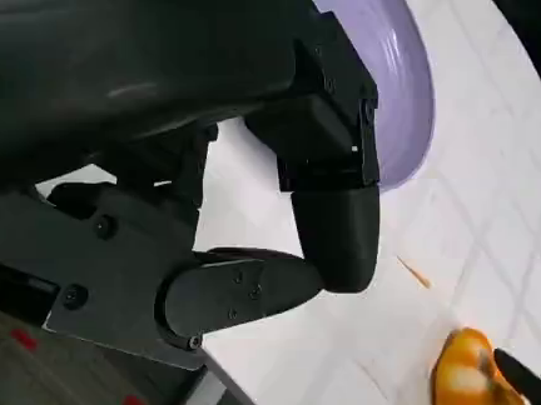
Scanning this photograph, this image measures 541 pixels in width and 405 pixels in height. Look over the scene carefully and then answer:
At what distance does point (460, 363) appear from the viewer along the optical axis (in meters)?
0.36

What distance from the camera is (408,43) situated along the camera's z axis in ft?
1.28

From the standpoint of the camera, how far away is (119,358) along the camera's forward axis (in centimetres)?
97.3

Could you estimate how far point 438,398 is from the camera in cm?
36.1

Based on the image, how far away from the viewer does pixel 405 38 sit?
391mm
